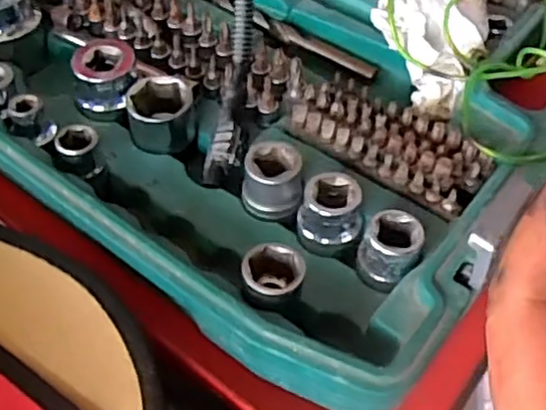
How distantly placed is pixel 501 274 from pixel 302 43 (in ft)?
0.800

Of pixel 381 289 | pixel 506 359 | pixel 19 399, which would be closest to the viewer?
pixel 506 359

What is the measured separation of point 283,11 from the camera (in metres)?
0.393

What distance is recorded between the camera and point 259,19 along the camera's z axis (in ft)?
1.273

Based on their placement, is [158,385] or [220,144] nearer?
[158,385]

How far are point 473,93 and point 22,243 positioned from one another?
0.218 metres

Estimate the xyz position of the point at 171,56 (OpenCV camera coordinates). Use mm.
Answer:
(-54, -79, 356)

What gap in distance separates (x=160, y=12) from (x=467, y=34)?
170mm

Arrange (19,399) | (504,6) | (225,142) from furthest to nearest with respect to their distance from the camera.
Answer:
(504,6), (225,142), (19,399)

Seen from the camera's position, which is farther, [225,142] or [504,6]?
[504,6]

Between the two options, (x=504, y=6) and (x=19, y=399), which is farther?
(x=504, y=6)

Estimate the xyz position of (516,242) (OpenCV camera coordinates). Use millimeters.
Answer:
(59, 9, 165)

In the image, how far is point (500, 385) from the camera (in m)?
0.159

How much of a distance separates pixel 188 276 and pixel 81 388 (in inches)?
2.12

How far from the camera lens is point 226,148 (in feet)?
1.037

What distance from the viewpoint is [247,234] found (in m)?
0.296

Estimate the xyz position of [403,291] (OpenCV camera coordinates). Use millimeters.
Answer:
(50, 33, 261)

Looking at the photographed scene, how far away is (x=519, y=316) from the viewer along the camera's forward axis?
0.525 feet

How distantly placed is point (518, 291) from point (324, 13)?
0.868ft

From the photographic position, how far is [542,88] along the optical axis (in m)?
0.324

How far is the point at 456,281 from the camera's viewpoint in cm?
25.7

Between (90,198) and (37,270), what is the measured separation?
0.035 metres

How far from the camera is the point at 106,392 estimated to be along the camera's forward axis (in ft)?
0.797
